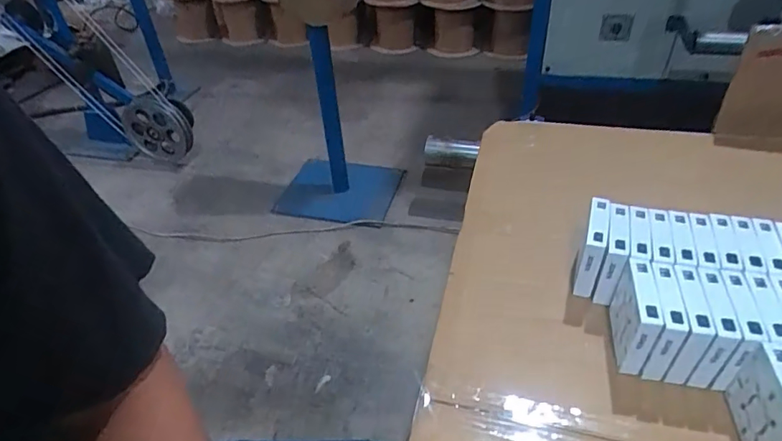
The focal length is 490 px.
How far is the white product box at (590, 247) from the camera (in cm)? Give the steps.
Endpoints: (606, 199), (581, 297)
Real size ≈ 12.2 cm
Size in the image = √((606 - 581)² + (297 - 199)²) = 101 px
Depth = focal length × real size / size in the image = 490 × 12.2 / 101 = 59.2 cm
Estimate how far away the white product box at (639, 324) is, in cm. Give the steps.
Endpoints: (628, 261), (642, 367)
Real size ≈ 11.3 cm
Size in the image = √((642 - 628)² + (367 - 261)²) = 107 px
Depth = focal length × real size / size in the image = 490 × 11.3 / 107 = 51.7 cm
